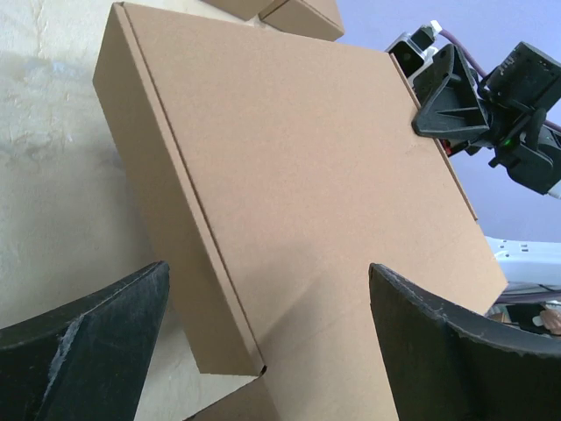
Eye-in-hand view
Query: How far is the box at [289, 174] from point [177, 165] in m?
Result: 0.065 meters
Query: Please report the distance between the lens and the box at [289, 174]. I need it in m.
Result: 0.194 meters
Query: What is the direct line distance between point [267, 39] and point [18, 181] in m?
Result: 0.187 meters
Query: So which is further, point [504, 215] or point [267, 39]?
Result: point [504, 215]
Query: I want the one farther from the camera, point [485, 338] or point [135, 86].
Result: point [135, 86]
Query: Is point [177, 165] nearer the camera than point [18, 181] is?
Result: yes
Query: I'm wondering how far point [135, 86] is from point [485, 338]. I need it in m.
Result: 0.170 meters
